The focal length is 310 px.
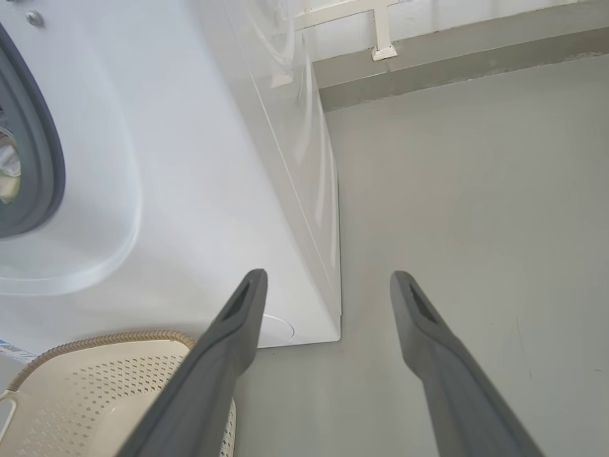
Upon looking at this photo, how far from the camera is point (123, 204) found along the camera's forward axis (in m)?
0.260

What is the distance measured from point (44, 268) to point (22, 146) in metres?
0.174

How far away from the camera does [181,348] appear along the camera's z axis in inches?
15.08

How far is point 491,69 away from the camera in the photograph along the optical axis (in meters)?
0.730

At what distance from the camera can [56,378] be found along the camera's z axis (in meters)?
0.409

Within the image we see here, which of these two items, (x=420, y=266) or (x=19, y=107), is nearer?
(x=19, y=107)

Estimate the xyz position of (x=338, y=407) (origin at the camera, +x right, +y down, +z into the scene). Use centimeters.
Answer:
(4.2, 21.9, 38.0)

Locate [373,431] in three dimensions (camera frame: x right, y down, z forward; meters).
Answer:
(0.079, 0.231, 0.349)

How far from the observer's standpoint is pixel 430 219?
0.514m

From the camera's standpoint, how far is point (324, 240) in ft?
1.257

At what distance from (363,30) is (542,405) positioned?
0.895 m

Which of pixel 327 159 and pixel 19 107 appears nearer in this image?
pixel 19 107

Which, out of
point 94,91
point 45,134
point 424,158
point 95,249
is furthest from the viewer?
point 424,158

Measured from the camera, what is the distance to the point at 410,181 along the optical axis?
0.583 meters

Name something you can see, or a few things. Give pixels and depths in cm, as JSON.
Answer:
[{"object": "low wall ledge", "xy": [483, 57], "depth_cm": 71.7}]

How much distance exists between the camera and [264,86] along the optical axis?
0.235m

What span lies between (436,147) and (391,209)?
0.615 ft

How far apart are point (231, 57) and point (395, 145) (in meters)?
0.552
